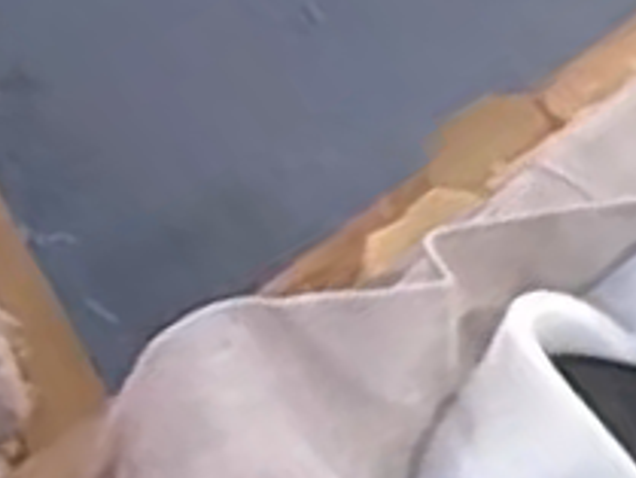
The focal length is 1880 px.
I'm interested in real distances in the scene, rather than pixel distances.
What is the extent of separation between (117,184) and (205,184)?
0.107m

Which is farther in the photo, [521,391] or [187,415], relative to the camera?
[521,391]

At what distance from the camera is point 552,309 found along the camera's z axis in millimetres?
716

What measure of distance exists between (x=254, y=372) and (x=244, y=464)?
0.036 metres

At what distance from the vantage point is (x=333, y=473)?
2.223ft

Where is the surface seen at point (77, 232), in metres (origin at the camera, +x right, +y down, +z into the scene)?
(-0.285, -0.008, 2.224)

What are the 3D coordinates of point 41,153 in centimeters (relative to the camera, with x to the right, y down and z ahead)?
(-33.7, -10.4, 228.0)

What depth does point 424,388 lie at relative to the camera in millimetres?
693

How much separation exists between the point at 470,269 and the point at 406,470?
86mm

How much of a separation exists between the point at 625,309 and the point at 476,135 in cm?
12.7

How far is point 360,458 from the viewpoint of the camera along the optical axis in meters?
0.703

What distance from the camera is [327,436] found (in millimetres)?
689

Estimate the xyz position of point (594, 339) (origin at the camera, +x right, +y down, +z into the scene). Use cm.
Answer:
(10.6, 3.9, 73.5)

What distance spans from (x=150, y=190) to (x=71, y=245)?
0.425 feet

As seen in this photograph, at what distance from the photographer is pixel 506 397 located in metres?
0.706

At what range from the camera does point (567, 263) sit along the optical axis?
2.477 feet

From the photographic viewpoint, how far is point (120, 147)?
2.295m

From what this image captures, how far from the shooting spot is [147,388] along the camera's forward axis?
0.643 metres
